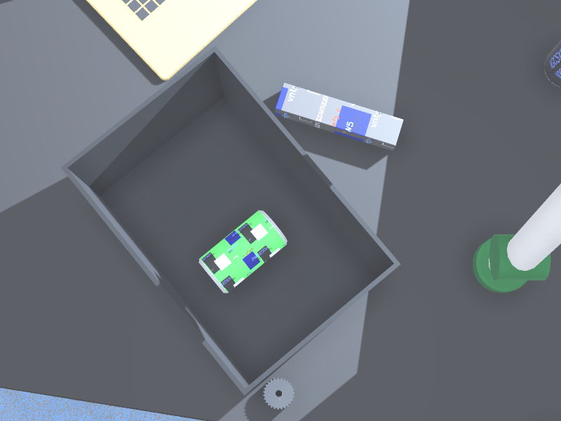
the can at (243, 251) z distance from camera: 1.35 m
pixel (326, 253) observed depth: 1.42 m
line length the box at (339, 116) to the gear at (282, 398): 0.43 m
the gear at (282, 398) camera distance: 1.36 m
